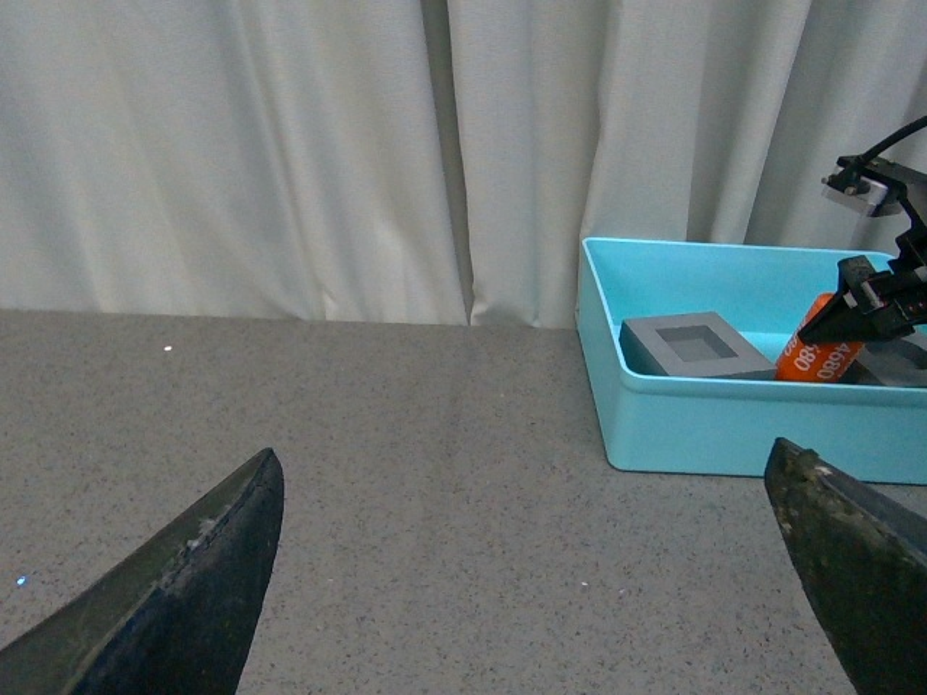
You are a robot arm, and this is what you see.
required lateral move for the box near (681,427) = Right
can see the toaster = Nope
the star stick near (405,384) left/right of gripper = Not visible
